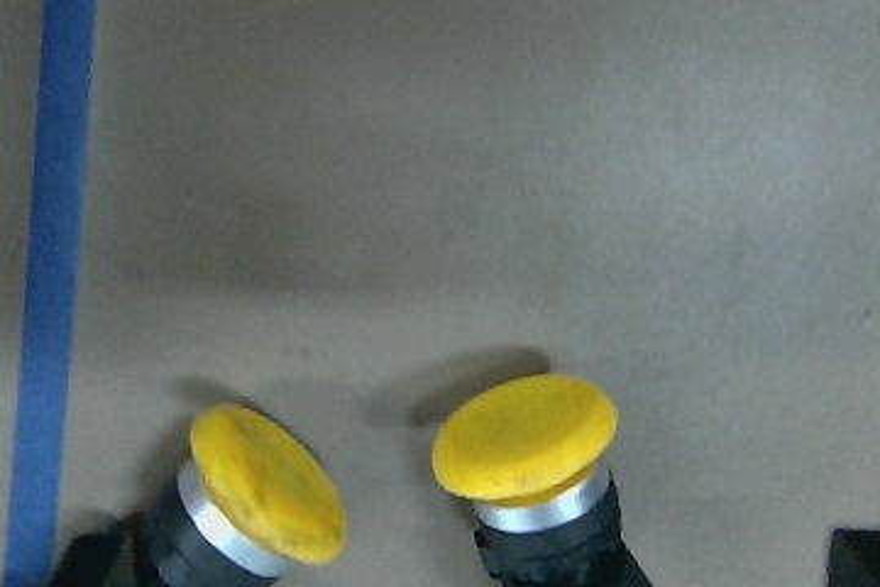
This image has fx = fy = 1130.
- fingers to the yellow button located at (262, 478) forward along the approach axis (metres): 0.053
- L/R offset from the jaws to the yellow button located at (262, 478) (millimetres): left: 38
